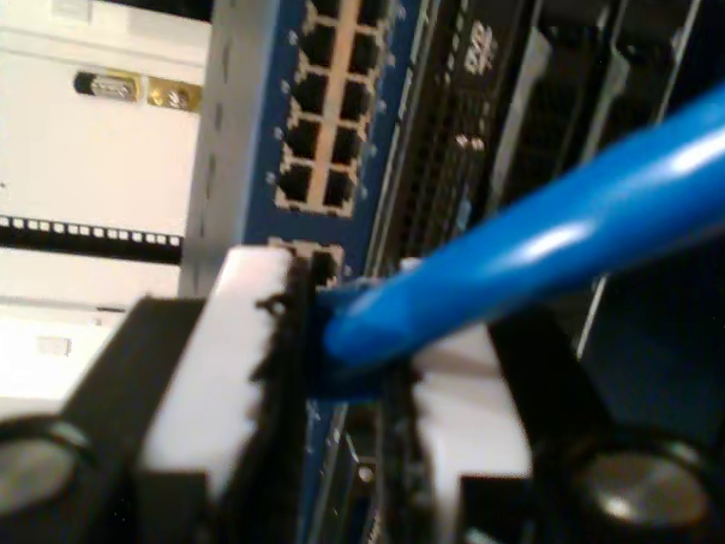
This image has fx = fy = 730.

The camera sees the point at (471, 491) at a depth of 0.2 ft.
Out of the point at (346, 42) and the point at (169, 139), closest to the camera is the point at (346, 42).
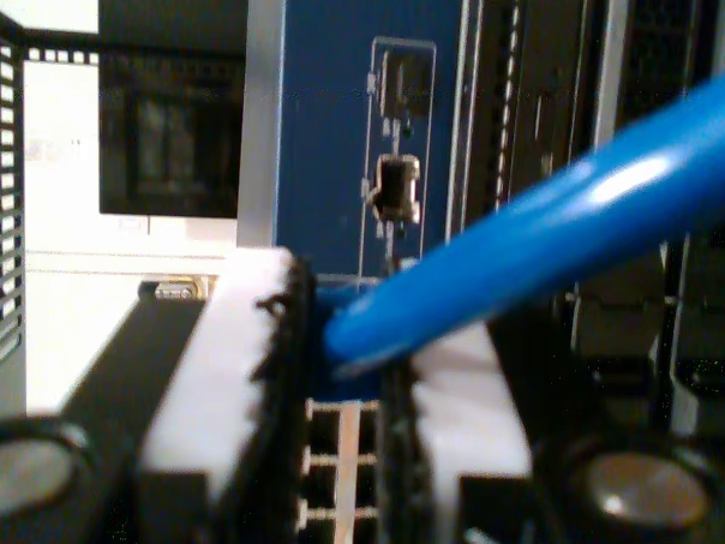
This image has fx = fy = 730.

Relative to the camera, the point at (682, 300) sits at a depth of 0.6 ft.
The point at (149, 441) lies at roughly 0.2 ft from the camera.
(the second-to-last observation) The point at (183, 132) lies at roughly 9.2 ft from the camera.
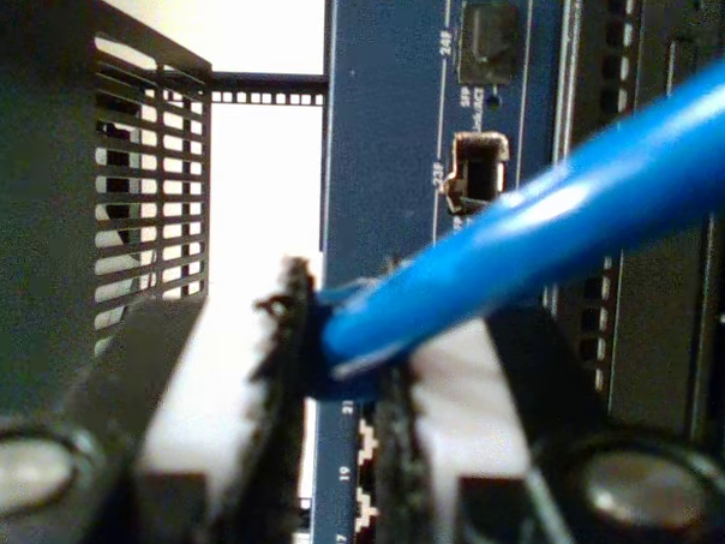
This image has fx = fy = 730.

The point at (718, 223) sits 0.4 ft from the camera.
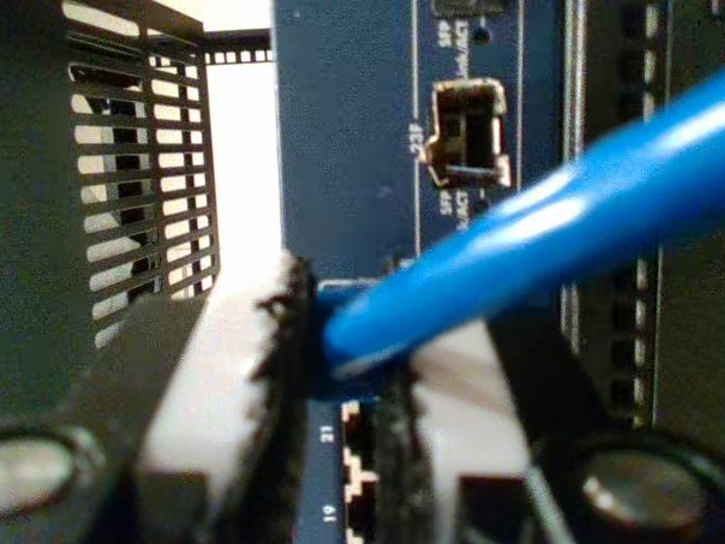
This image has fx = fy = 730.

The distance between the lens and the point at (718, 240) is 0.3 ft.
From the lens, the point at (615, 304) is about 0.4 ft away.
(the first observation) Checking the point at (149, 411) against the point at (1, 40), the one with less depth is the point at (149, 411).
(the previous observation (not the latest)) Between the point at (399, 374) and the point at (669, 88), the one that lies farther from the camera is the point at (669, 88).
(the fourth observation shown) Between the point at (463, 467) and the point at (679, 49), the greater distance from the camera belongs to the point at (679, 49).
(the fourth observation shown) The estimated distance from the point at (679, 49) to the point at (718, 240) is 0.1 ft.
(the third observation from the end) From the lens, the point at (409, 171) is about 0.6 ft away.
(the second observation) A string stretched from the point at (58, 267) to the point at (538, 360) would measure 9.1 ft.
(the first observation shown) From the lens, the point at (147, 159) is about 9.1 ft away.
